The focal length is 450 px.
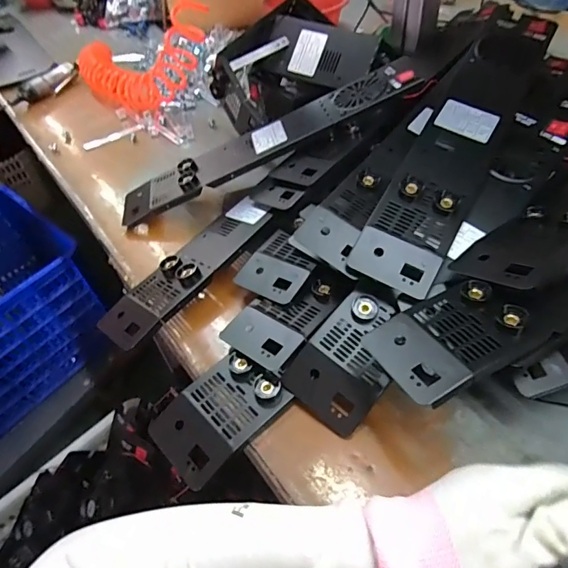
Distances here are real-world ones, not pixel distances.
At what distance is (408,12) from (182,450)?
803 millimetres

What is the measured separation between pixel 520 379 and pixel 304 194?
13.50 inches

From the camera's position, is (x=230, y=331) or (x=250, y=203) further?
(x=250, y=203)

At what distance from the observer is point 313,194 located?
616 millimetres

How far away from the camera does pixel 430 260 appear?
0.498m

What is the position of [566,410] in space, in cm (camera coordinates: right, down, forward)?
(30.3, 13.5, 48.1)

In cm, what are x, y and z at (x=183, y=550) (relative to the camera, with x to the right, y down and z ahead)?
(-6.1, 16.3, 27.5)

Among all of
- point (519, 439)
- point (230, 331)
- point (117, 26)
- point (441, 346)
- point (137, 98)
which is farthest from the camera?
point (117, 26)

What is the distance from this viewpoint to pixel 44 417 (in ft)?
3.888

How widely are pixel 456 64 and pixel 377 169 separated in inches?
9.24

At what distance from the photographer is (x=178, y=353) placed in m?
0.567

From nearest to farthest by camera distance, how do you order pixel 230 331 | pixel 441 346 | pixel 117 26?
pixel 441 346, pixel 230 331, pixel 117 26

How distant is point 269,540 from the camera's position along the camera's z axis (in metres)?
0.263

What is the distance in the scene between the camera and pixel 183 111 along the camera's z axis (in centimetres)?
97.4

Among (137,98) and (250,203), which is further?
(137,98)

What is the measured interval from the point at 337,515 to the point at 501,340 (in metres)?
0.239

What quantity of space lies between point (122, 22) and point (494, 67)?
118.1 cm

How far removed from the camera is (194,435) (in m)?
0.477

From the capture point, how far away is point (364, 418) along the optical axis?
1.568 feet

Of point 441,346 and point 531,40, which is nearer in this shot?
point 441,346

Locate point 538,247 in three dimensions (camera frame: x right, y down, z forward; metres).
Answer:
(0.263, -0.038, 0.464)

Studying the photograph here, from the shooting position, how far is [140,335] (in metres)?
0.551

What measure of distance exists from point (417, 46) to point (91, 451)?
1.034 metres
